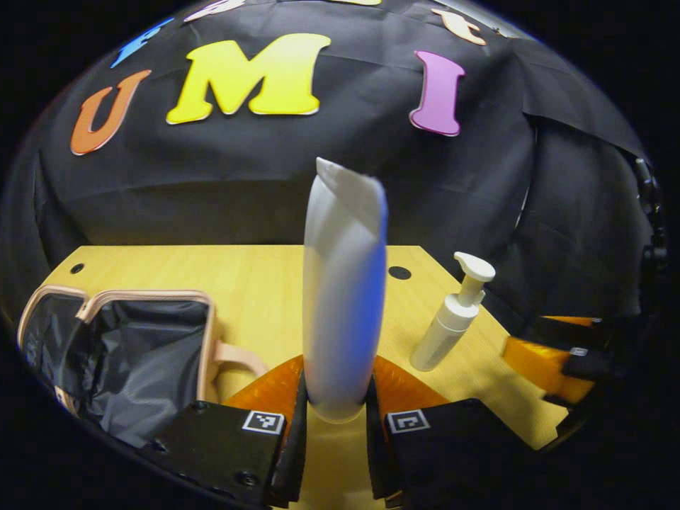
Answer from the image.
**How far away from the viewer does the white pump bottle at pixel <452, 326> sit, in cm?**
19.5 cm.

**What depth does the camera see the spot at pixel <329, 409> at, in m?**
0.094 m from the camera.

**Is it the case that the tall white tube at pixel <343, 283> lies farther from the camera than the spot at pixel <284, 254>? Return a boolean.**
false

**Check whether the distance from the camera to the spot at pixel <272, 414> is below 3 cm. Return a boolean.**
false

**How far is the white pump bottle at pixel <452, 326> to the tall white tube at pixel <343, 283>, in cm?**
That's roughly 17.9 cm.

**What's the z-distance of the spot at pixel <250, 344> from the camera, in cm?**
Roughly 25.4 cm.

